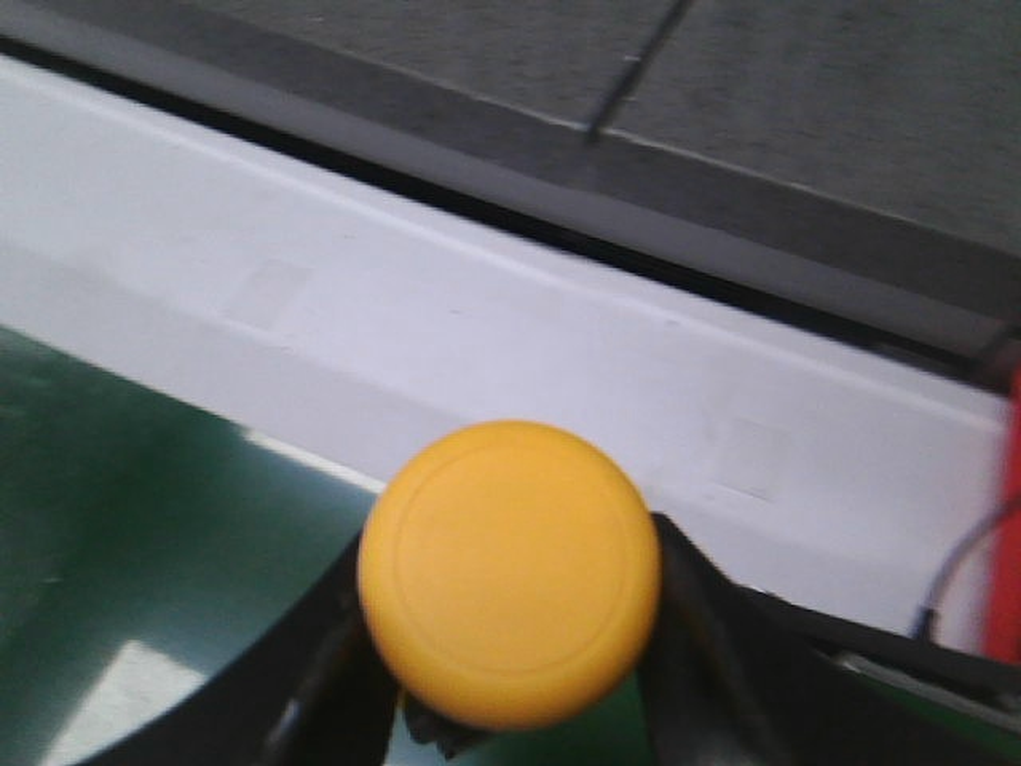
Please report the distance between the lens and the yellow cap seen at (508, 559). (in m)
It's about 0.098 metres away.

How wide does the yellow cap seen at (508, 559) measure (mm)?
It's about 38 millimetres across.

